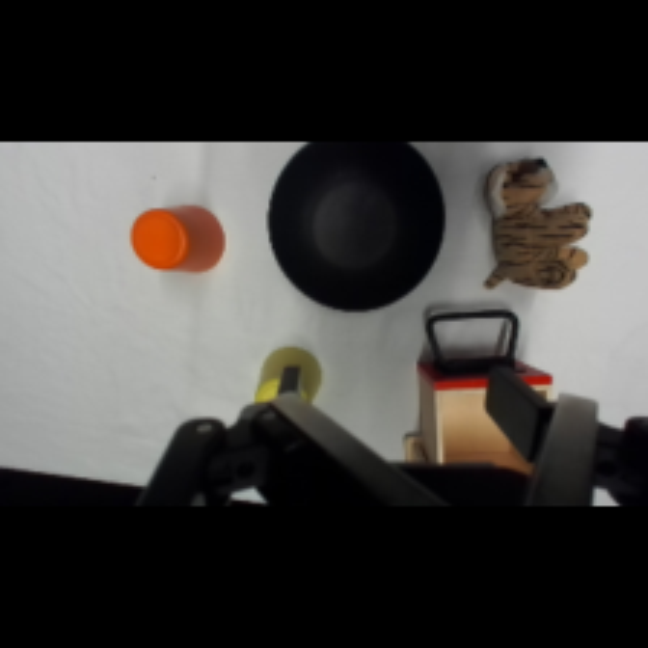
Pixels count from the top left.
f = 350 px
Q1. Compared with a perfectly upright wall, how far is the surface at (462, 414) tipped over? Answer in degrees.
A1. 87

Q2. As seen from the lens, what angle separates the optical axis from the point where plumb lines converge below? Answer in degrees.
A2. 13

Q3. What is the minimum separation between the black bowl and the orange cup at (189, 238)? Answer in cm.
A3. 6.8

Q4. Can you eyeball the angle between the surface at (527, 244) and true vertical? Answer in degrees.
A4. 53

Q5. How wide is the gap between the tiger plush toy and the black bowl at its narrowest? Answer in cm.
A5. 5.7

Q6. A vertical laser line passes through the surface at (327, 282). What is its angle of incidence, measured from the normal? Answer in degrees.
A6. 59

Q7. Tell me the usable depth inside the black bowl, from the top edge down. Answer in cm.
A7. 5.4

